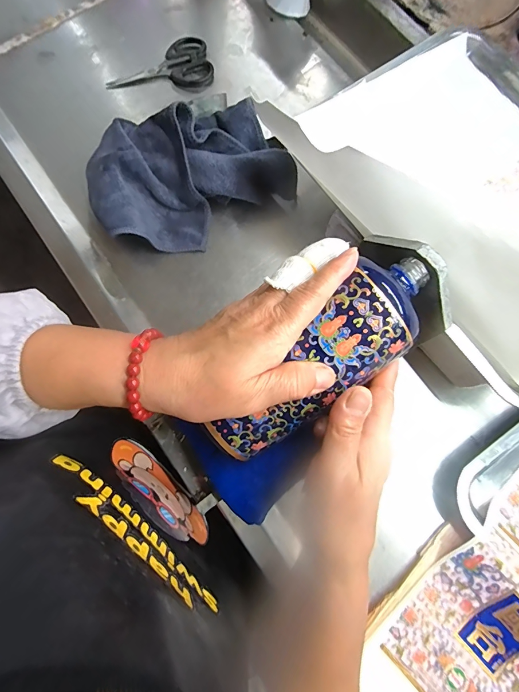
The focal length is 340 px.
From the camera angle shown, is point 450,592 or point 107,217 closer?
point 450,592

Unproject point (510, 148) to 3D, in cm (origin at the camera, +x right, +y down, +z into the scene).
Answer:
(26.1, -20.6, 35.8)

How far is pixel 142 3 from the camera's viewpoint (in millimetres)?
474

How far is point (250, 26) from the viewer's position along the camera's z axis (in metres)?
0.461

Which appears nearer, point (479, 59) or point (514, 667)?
point (514, 667)

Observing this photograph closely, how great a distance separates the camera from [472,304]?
28.1cm

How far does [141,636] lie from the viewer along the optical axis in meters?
0.140

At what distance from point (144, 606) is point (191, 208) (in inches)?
14.11

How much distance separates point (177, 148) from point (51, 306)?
8.42 inches

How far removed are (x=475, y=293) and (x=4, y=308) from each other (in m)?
0.332

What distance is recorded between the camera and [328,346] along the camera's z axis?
8.71 inches

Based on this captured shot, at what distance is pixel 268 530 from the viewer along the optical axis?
31.9 cm

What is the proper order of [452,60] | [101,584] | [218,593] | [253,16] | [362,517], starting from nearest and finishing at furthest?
[101,584], [362,517], [218,593], [452,60], [253,16]

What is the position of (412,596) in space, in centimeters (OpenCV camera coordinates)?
(13.4, 22.0, 30.3)

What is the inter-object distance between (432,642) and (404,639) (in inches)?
0.93

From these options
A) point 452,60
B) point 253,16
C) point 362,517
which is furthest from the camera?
point 253,16

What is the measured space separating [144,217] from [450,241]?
0.291 metres

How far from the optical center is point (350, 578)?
8.21 inches

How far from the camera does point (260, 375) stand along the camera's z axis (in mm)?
200

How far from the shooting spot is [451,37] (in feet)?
1.192

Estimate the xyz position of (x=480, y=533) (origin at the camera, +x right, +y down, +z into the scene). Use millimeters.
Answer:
(190, 161, 296)

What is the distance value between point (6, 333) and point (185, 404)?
4.65 inches
